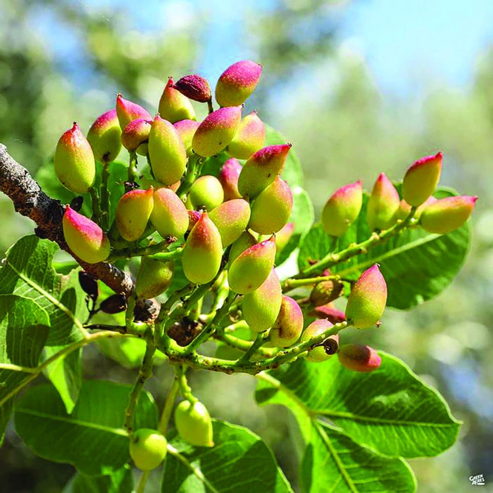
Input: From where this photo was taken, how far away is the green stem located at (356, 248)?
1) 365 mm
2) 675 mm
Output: 1)
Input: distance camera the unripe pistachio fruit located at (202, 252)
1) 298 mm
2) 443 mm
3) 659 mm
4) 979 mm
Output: 1)
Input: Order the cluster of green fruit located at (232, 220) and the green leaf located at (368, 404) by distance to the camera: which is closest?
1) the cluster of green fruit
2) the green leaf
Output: 1)
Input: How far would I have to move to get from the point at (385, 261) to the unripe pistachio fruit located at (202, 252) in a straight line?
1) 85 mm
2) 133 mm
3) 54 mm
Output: 2)
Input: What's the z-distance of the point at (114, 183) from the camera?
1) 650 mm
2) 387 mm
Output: 2)
